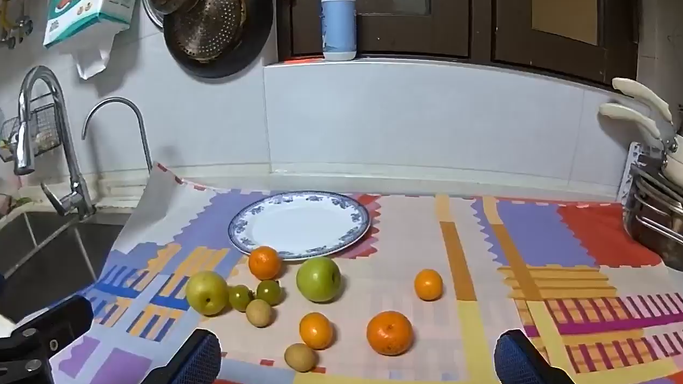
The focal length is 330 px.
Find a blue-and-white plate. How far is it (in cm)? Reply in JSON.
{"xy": [303, 224], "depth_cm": 51.9}
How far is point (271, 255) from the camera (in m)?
0.387
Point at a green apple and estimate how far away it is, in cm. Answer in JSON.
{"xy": [318, 278], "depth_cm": 34.2}
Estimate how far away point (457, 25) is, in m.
0.505
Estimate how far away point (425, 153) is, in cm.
57.0
